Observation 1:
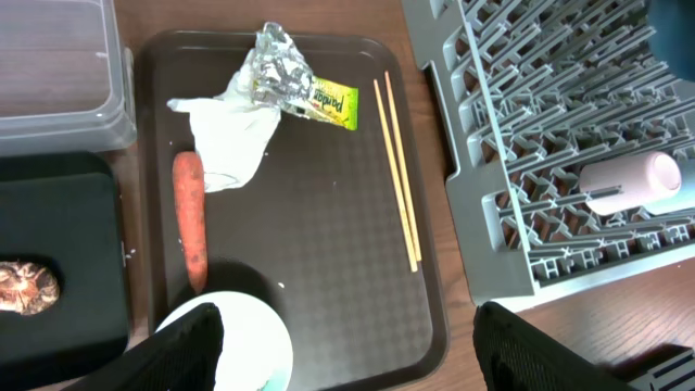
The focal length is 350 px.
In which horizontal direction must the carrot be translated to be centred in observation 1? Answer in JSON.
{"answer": "right"}

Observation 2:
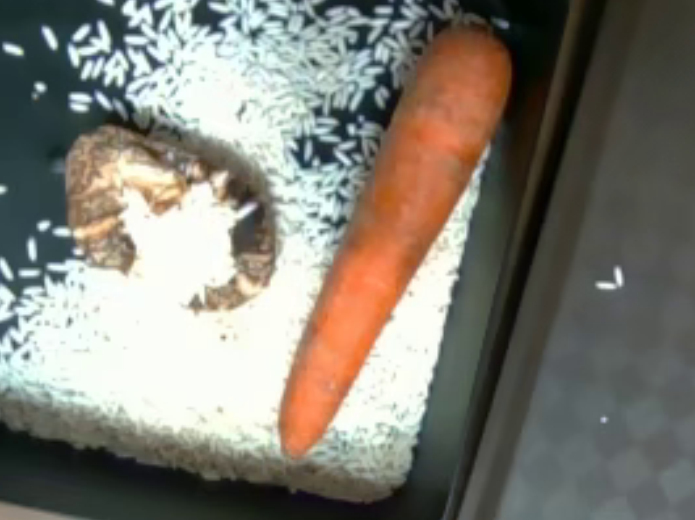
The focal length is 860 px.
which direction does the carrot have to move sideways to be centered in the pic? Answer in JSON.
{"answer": "left"}

